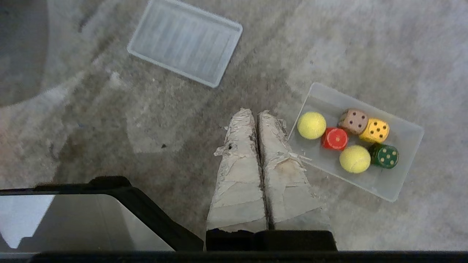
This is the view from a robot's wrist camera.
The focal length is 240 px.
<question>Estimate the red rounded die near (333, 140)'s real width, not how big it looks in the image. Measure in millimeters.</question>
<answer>~58mm.</answer>
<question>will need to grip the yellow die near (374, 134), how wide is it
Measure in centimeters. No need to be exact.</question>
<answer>~5cm.</answer>
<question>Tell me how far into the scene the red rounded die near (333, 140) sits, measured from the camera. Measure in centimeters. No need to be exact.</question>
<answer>~54cm.</answer>
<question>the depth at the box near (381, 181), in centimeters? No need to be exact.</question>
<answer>~56cm.</answer>
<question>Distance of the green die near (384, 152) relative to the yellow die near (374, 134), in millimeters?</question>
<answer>~46mm.</answer>
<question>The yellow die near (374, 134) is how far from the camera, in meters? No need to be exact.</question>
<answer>~0.54m.</answer>
